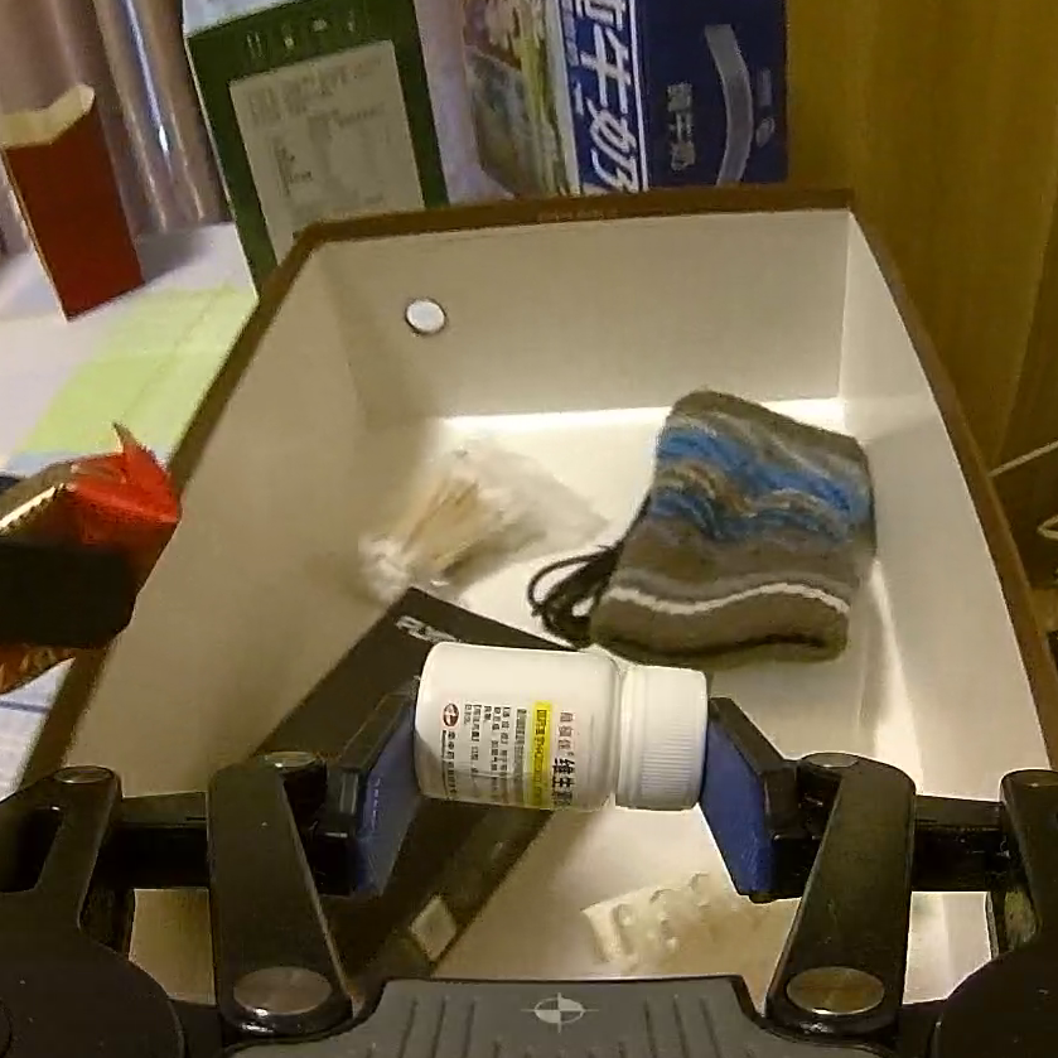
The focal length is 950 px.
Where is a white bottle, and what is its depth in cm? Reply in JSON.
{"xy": [507, 726], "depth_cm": 13.0}
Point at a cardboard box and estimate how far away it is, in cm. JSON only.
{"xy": [619, 15], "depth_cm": 42.4}
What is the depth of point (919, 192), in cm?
63.5
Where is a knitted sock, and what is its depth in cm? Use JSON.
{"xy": [745, 551], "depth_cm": 32.7}
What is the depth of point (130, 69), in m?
1.331
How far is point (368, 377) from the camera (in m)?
0.455
